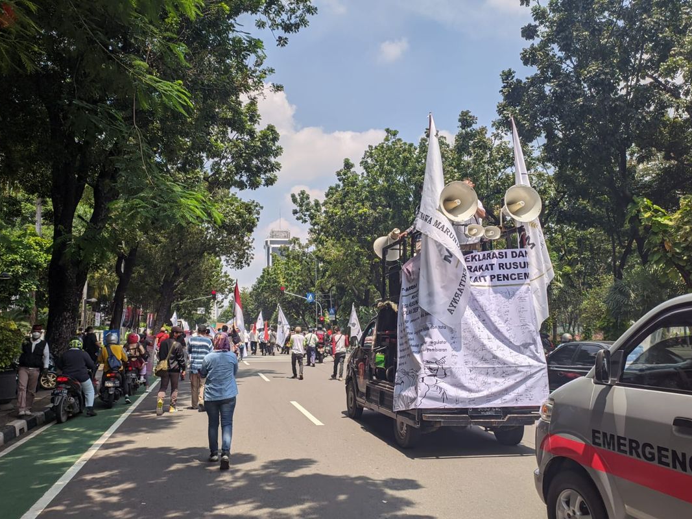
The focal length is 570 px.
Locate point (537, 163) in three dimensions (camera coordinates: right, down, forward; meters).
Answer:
(8.93, -4.48, 26.86)

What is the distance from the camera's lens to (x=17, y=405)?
12198 millimetres

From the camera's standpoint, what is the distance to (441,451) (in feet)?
27.2

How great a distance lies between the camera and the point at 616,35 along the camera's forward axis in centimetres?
2084

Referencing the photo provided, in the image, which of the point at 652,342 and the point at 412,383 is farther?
the point at 412,383

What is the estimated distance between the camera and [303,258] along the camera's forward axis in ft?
197

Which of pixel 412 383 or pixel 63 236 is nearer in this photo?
pixel 412 383

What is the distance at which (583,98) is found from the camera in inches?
822

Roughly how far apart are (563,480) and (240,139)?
21.7 metres

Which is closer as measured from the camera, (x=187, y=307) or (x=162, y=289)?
(x=162, y=289)

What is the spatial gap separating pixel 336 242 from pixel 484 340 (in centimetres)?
3398

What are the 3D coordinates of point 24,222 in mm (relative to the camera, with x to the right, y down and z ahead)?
(-17108, -1953, 30370)

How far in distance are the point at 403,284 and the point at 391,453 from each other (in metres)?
2.40

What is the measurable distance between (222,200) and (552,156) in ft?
46.8

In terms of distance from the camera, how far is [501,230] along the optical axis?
862 centimetres

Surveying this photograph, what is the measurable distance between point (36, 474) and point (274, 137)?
759 inches

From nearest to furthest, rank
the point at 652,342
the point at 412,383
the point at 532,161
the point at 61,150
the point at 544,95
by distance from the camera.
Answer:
the point at 652,342, the point at 412,383, the point at 61,150, the point at 544,95, the point at 532,161

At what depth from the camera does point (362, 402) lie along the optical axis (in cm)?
1041

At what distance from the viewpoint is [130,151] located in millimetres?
10569

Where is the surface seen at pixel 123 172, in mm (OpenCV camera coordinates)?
(-3985, -1563, 10234)

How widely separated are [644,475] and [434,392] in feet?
13.9

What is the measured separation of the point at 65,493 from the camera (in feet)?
20.0

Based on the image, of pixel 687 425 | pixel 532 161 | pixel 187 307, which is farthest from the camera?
pixel 187 307
